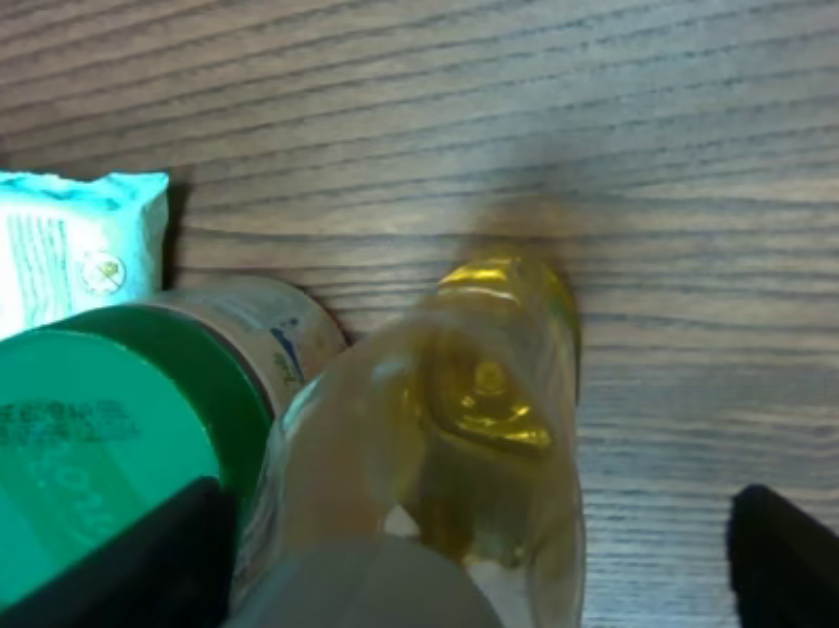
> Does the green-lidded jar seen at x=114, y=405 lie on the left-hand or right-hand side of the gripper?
Left
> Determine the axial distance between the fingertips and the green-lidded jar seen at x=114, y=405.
Roughly 0.036 m
